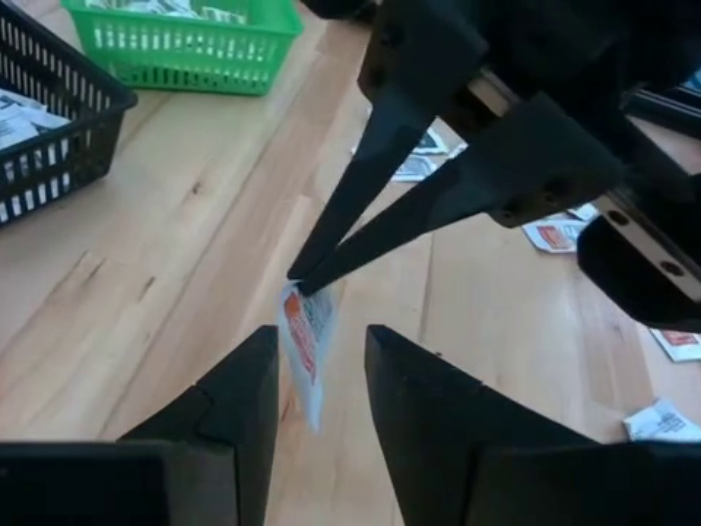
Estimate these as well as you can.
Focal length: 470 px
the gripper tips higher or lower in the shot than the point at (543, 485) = higher
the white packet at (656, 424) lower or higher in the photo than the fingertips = lower
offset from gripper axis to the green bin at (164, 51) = left: 0.090 m, up: 0.083 m
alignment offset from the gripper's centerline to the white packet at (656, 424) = right: 0.183 m, down: 0.103 m
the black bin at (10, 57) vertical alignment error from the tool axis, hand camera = up: 0.078 m
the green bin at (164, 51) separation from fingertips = 0.277 m
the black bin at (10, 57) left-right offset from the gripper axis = left: 0.179 m
